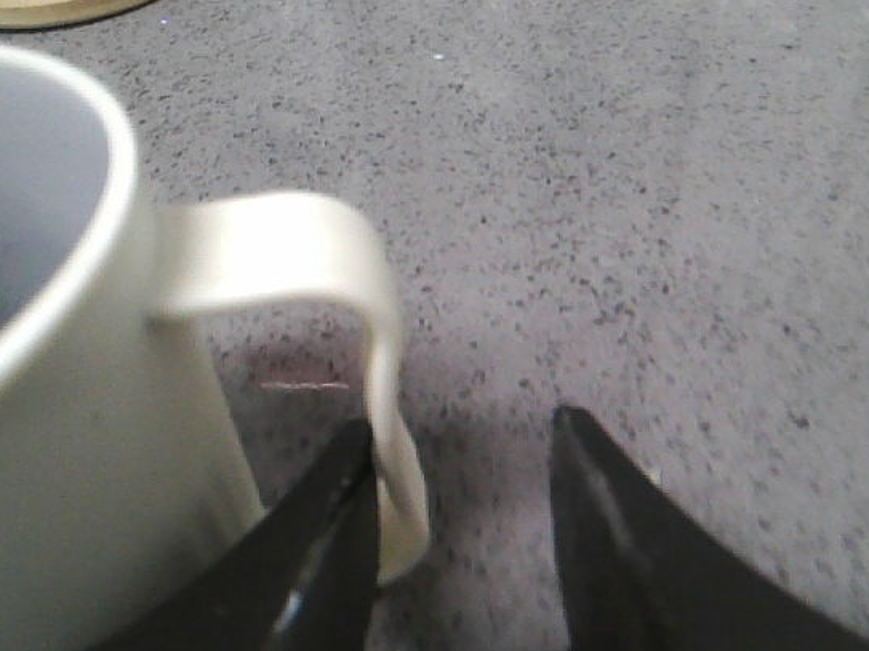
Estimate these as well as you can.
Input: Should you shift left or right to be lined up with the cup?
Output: left
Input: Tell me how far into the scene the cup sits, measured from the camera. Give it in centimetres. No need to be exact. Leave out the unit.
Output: 8
